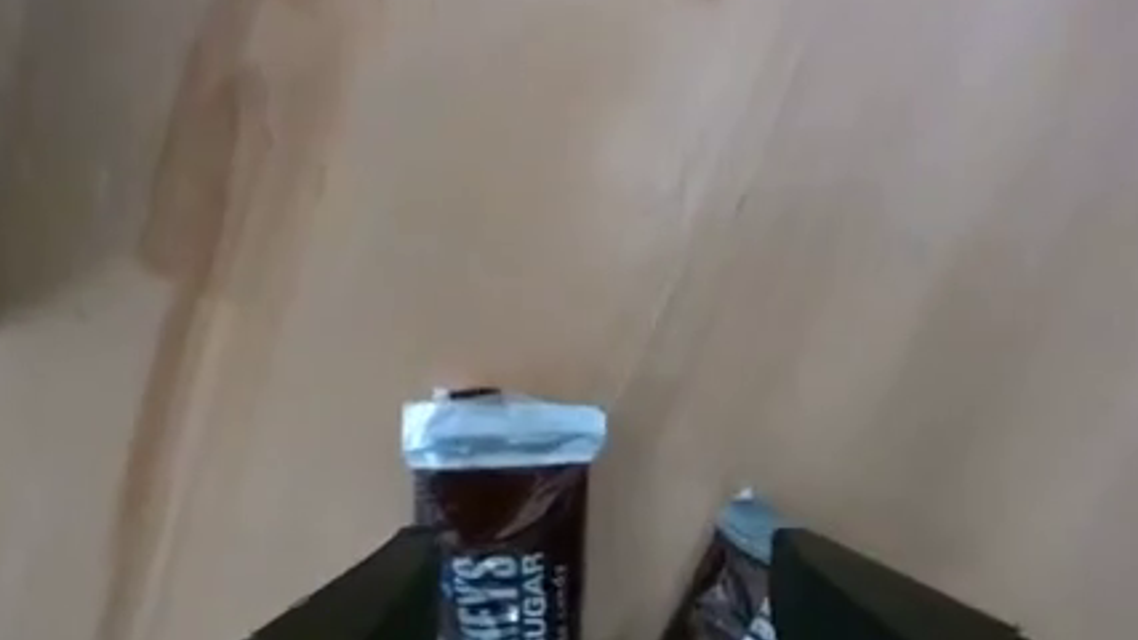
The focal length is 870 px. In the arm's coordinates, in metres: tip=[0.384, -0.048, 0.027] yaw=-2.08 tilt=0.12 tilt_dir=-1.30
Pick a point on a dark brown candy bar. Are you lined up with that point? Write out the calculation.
Dark brown candy bar: pixel (502, 449)
Where the gripper would land: (584, 501)
Error right in the image ≈ -0.012 m
Error up in the image ≈ 0.008 m
Image right, in the arm's axes = (cos(yaw), sin(yaw)) = (cos(-2.08), sin(-2.08)) = (-0.487, -0.873)
Image up, in the arm's axes = (-sin(yaw), cos(yaw)) = (0.873, -0.487)
Move = error right × image right + error up × image up = -0.012 × (-0.487, -0.873) + 0.008 × (0.873, -0.487) = (0.013, 0.007) m
Goal = tip + move = (0.384, -0.048) + (0.013, 0.007) = (0.397, -0.041) m
Length of the move = √(0.013² + 0.007²) = 0.015 m
Lined up (within 0.02 m)? 0.015 < 0.02, so yes
